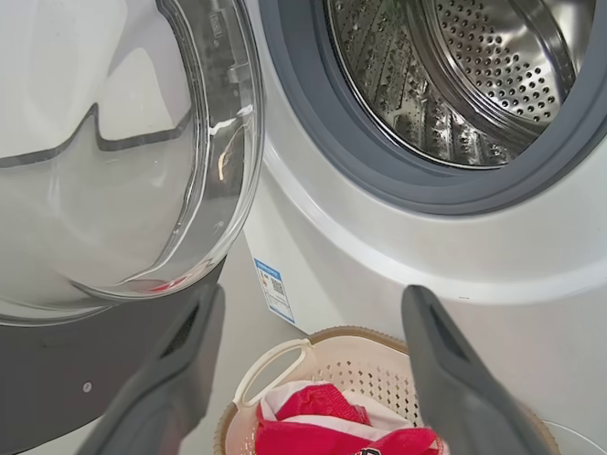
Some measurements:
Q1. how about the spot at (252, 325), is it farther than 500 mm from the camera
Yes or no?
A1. yes

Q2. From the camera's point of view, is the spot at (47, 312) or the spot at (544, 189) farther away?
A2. the spot at (544, 189)

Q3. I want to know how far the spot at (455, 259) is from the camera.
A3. about 420 mm

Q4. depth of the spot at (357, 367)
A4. about 555 mm

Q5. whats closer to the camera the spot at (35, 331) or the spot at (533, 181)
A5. the spot at (35, 331)

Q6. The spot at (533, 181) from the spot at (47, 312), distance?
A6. about 341 mm

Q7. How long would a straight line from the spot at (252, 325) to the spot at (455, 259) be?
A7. about 454 mm

